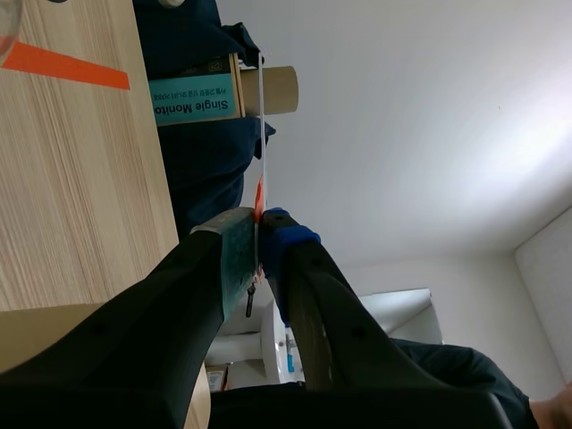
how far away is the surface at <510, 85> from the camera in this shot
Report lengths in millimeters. 1140 millimeters
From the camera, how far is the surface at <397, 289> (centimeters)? 254 centimeters
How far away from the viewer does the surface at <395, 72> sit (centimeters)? 108 centimeters
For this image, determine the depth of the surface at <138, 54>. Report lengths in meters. 0.44 meters
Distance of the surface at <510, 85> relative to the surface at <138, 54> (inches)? 46 inches
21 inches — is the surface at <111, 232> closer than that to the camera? yes
